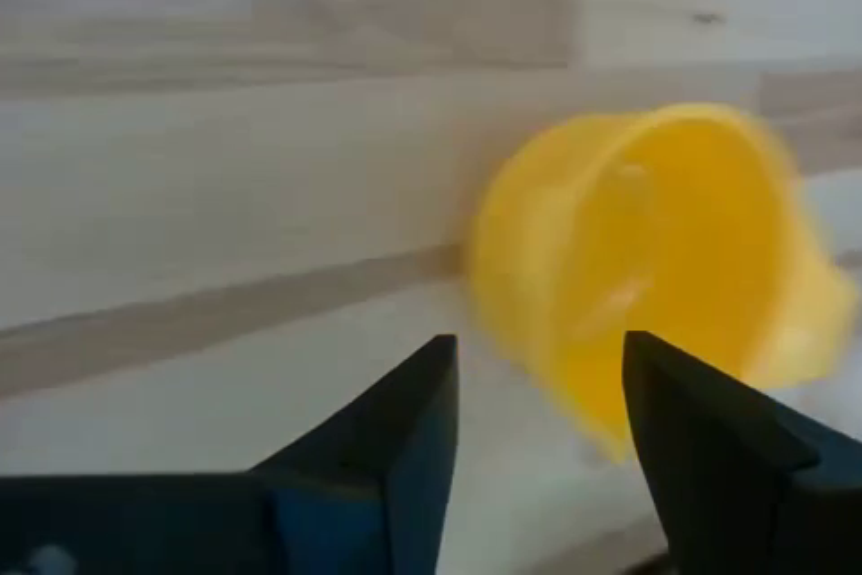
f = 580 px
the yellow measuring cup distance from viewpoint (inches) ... 6.4
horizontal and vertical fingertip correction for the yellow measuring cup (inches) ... right: 1.3 / up: 0.3
